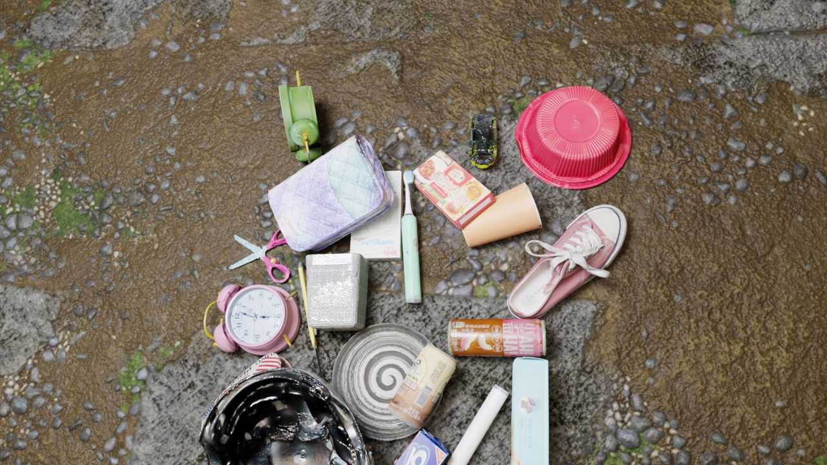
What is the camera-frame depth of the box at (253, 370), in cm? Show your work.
Edge pixels: (201, 424), (289, 362)
Real size parallel to the image plane: about 16.8 cm
Apparent size = sqrt((289 - 201)^2 + (424 - 362)^2) = 108 px
Focal length: about 590 px
Depth = focal length * real size / apparent size = 590 * 16.8 / 108 = 91.8 cm
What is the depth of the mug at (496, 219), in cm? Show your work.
Edge pixels: (461, 231), (537, 206)
Real size parallel to the image plane: about 12.9 cm
Apparent size = sqrt((537 - 461)^2 + (231 - 206)^2) = 80 px
Depth = focal length * real size / apparent size = 590 * 12.9 / 80 = 95.1 cm
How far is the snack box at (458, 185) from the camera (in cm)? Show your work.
Edge pixels: (425, 161), (479, 214)
Real size parallel to the image plane: about 12.4 cm
Apparent size = sqrt((479 - 425)^2 + (214 - 161)^2) = 76 px
Depth = focal length * real size / apparent size = 590 * 12.4 / 76 = 96.3 cm
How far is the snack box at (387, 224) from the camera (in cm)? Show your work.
Edge pixels: (385, 170), (383, 260)
Real size parallel to the image plane: about 15.2 cm
Apparent size = sqrt((385 - 383)^2 + (260 - 170)^2) = 90 px
Depth = focal length * real size / apparent size = 590 * 15.2 / 90 = 99.6 cm
